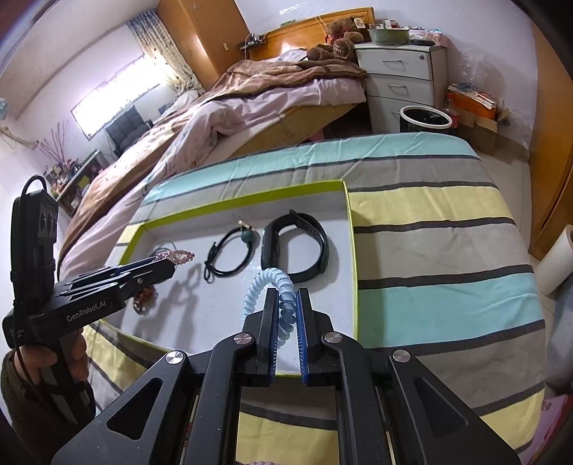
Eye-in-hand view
Tell me the distance from the viewpoint to pixel (385,157). Give it in centimetres. 22.6 cm.
Could you tell me how far apart pixel (313,263) and pixel (390,181) really are, in centimetres? 12.0 cm.
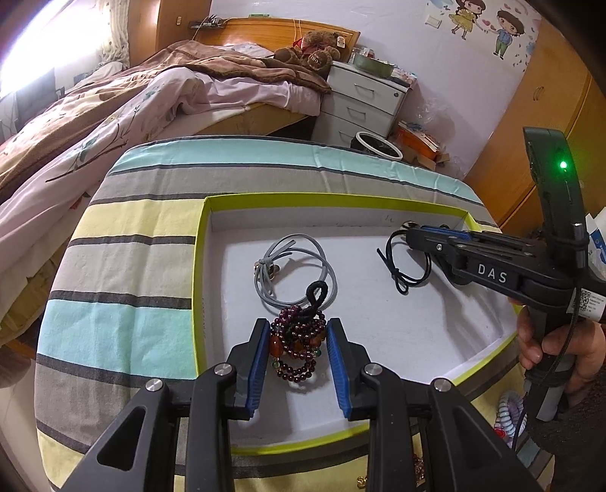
Tell me the distance from the viewpoint to pixel (259,120). Give it in centimetres. 75.2 cm.
Could you tell me how far apart pixel (259,120) and pixel (360,294) really are, in centimetres? 84.3 cm.
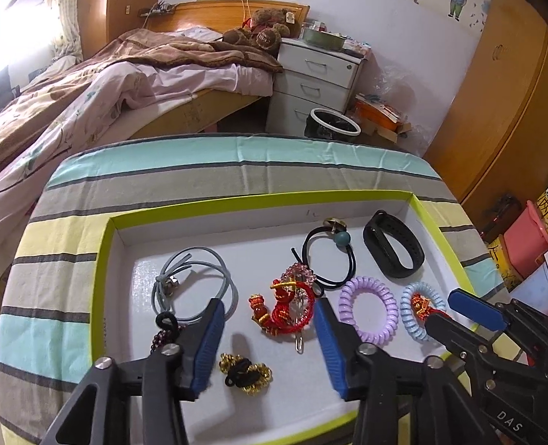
Tell me the distance from the viewpoint to pixel (316,59). Give it in centimetres. 90.6 cm.
Could you tell me how far apart pixel (316,59) and pixel (352,183) really are, in centimetres? 98.6 cm.
